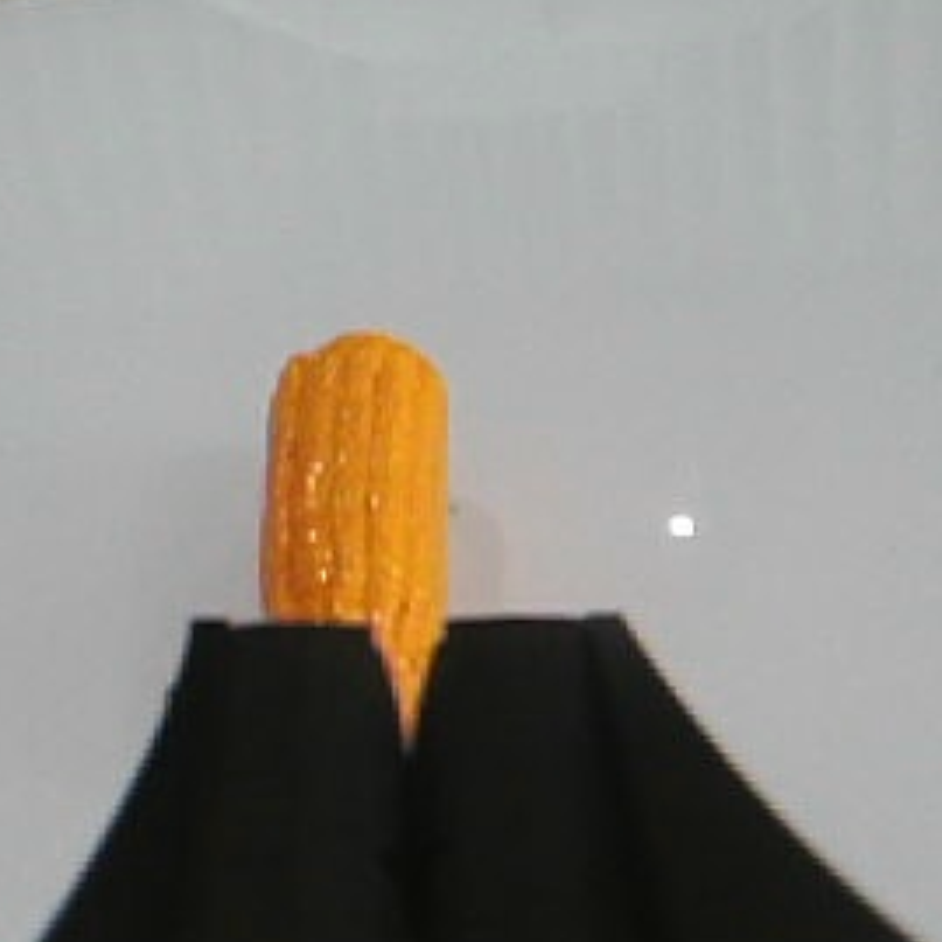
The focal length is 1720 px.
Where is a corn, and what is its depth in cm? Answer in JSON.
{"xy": [358, 418], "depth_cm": 41.9}
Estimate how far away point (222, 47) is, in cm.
80.8
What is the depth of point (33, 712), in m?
0.400
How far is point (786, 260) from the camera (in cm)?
55.7
